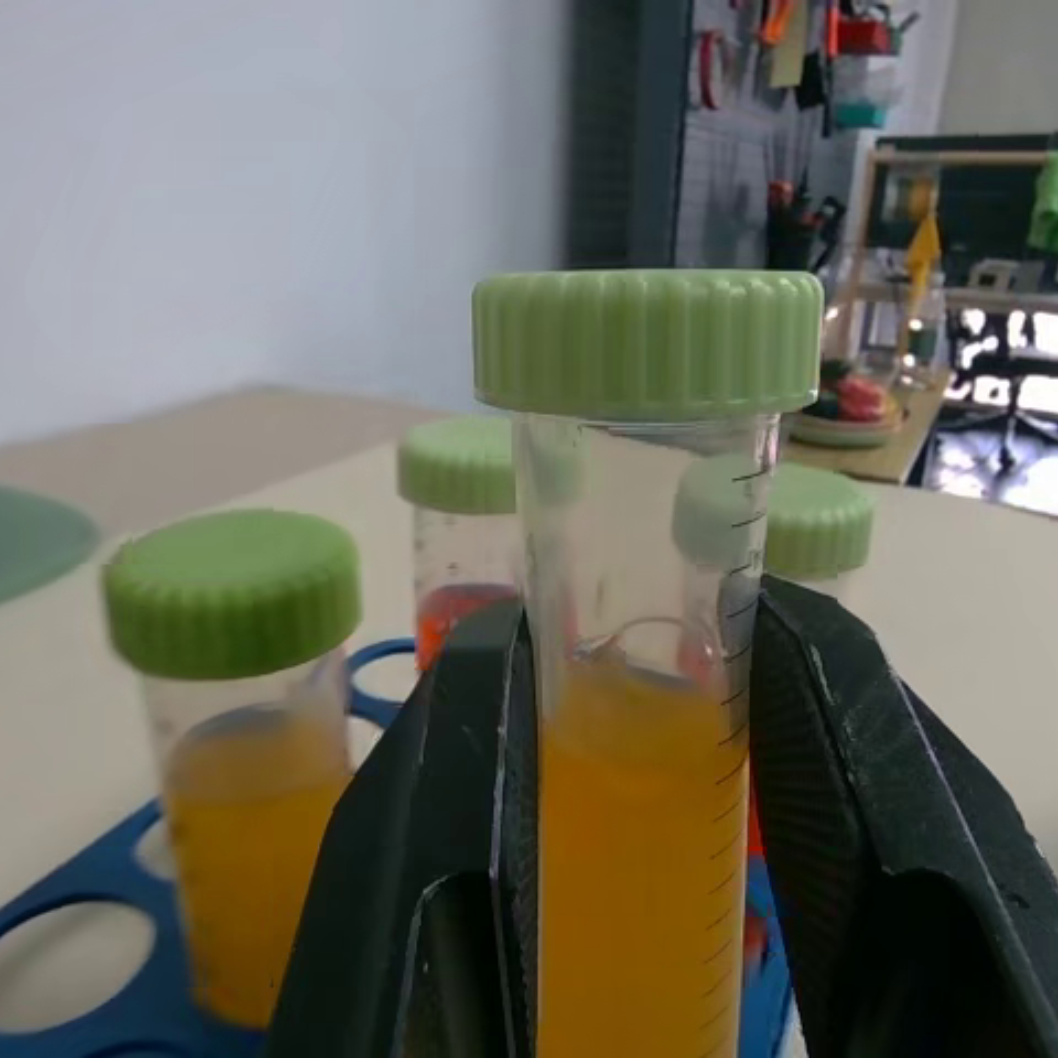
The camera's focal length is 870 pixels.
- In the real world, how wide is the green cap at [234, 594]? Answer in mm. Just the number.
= 34
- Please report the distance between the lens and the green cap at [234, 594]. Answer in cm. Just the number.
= 11.8
